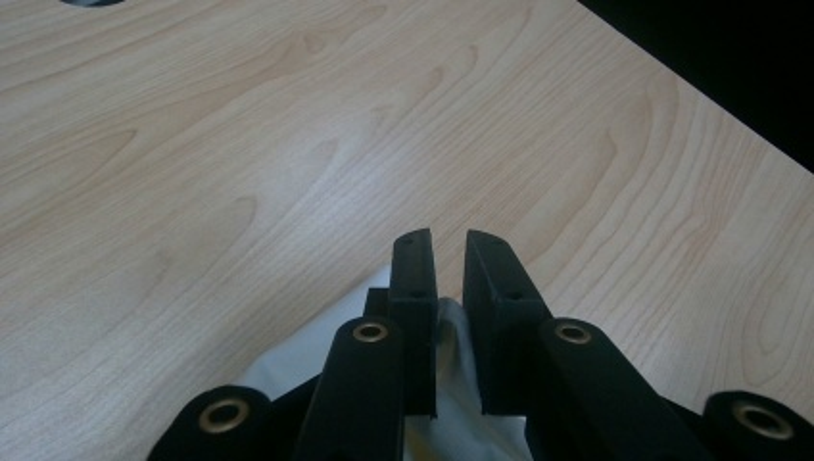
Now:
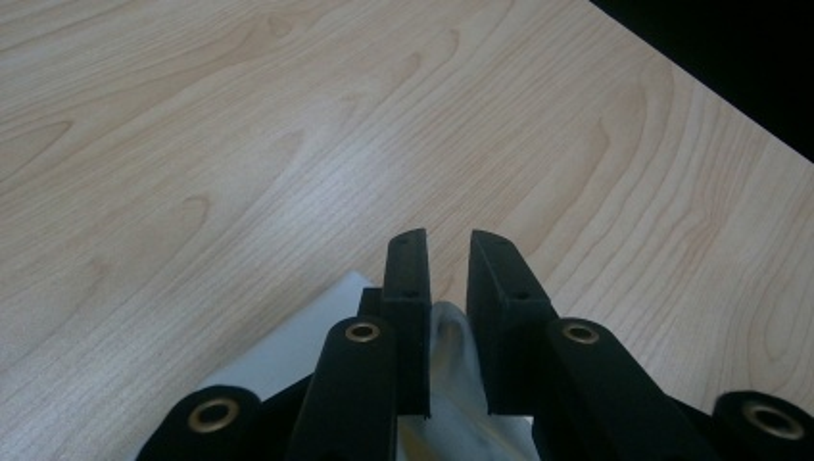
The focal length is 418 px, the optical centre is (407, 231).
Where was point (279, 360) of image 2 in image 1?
[321, 341]
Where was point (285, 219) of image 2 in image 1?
[323, 219]
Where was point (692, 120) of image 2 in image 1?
[695, 130]
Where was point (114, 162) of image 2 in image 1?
[173, 166]
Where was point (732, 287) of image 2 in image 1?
[729, 286]
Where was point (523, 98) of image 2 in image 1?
[536, 110]
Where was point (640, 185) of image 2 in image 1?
[644, 191]
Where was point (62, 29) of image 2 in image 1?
[125, 48]
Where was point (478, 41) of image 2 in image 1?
[496, 56]
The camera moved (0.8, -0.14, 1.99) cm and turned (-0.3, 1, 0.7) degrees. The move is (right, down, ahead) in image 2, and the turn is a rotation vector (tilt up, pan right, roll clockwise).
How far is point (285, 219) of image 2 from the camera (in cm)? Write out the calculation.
Same point in image 1: (323, 219)
Lens distortion: small
Without the rotation = (323, 219) rotated by (0.3, -1, -0.7) degrees = (315, 218)
Disparity in x = 315 - 285 = 30 px
Pixels from centre = 315 - 407 = -92 px
Depth = (focal length * move right - pixels from centre * move ahead) / disparity = (418 * 0.8 - (-92) * 1.99) / 30 = (334.4 - (-183.08)) / 30 = 517.48 / 30 = 17.2 cm
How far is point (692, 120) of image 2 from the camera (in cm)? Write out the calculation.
Same point in image 1: (695, 130)
Lens distortion: small
Without the rotation = (695, 130) rotated by (0.3, -1, -0.7) degrees = (683, 125)
Disparity in x = 683 - 692 = -9 px, too small to triangulate
Estimated depth ≈ 24.7 cm
